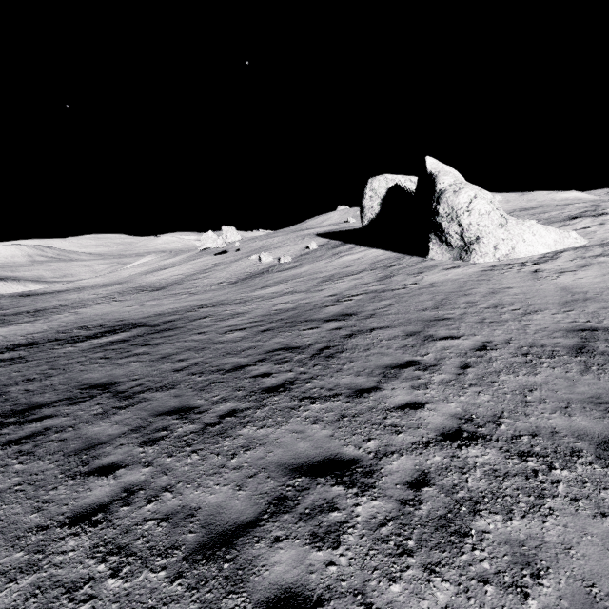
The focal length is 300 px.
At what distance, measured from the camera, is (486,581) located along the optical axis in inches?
120

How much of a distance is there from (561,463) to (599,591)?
183 centimetres

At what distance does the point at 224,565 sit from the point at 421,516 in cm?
242

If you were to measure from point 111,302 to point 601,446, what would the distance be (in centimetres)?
4126

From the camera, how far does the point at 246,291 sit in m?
25.6

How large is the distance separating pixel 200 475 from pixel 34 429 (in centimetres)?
526

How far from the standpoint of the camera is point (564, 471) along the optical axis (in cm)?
427

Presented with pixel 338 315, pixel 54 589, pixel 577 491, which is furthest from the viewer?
pixel 338 315

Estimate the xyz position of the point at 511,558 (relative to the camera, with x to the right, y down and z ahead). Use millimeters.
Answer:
(2201, 2697, 3238)

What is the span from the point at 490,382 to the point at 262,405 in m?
5.15

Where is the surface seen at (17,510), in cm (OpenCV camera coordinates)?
(-438, 314, 465)

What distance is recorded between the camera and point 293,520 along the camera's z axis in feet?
12.9

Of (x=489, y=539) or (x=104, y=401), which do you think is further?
(x=104, y=401)

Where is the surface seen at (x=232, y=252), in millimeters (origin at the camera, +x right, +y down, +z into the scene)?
(-14348, -10357, 60812)

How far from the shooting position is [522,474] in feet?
14.1

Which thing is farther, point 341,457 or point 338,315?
point 338,315

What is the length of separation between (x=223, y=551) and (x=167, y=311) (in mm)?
22241

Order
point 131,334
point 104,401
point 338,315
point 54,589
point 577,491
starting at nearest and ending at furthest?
1. point 54,589
2. point 577,491
3. point 104,401
4. point 338,315
5. point 131,334

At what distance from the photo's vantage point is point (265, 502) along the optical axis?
427 cm

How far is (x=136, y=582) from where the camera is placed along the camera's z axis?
11.1ft

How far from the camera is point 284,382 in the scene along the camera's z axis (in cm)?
801

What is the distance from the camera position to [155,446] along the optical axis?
19.4 feet
